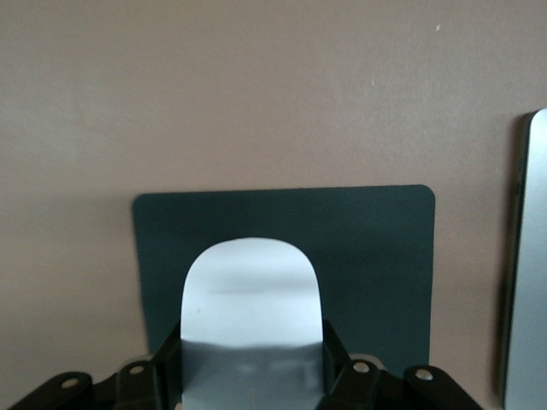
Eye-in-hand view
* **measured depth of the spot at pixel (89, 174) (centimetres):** 22.8
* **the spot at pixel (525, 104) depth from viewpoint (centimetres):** 20.4
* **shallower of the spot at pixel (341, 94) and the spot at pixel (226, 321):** spot at pixel (226, 321)
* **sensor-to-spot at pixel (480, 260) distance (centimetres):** 22.2
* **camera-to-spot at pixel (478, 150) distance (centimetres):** 21.0
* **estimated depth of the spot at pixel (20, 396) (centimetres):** 26.4
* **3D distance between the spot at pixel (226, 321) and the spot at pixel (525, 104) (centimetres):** 21.8
